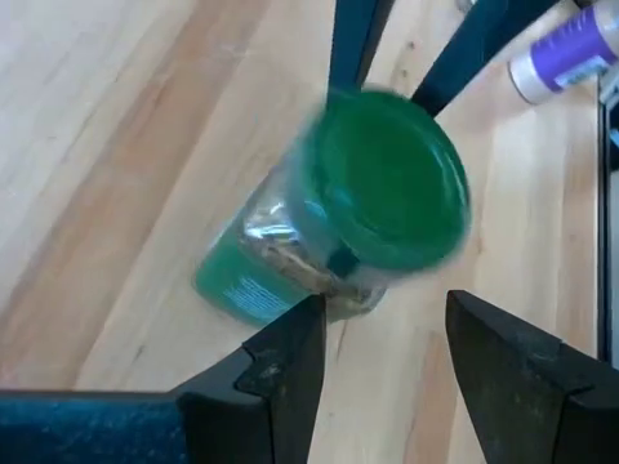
### What's the length of the vector from point <270, 335> to point <600, 165>?
a. 27cm
b. 41cm
b.

### which of point <307, 241> and point <187, 312> does the camera see from farther away
a. point <307, 241>
b. point <187, 312>
b.

### How far does the camera sit from point <301, 67>?
a. 11cm
b. 22cm
b.

### Is point <600, 165> less than 30cm away from where the picture was taken?
a. Yes
b. No
b.

### what depth is point <270, 335> at
a. 8cm
b. 15cm
a.

### depth from camera for point <143, 129>
a. 37cm
b. 18cm
c. 77cm
b.

